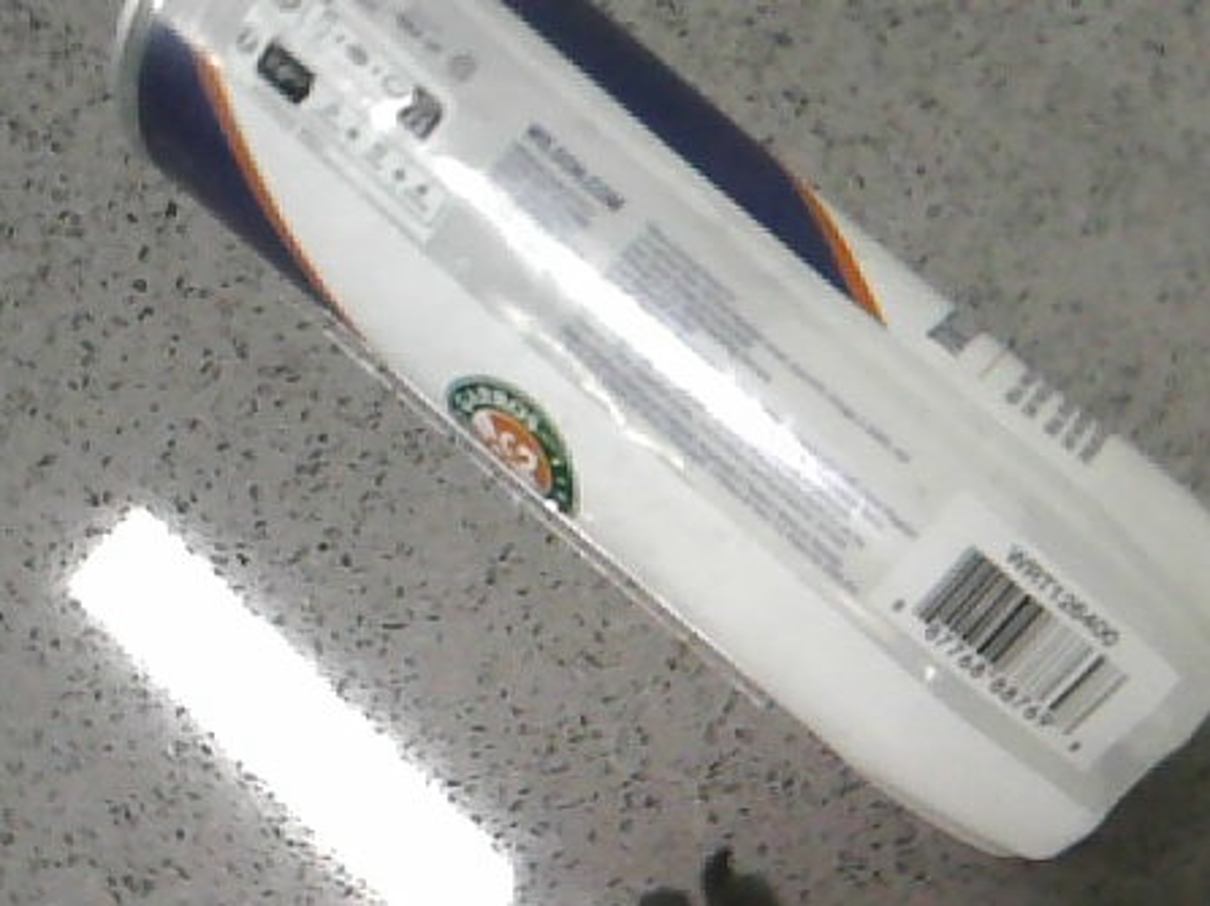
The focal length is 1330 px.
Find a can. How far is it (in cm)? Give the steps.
Position in the image: (766, 427)
Opposite edges: (543, 512), (810, 186)
Apparent size = √((810 − 543)² + (512 − 186)²) = 421 px
True size ≈ 6.8 cm
Depth = focal length × true size / apparent size = 1330 × 6.8 / 421 = 21.5 cm
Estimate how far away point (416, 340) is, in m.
0.21
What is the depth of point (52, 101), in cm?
28.9
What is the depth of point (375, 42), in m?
0.20
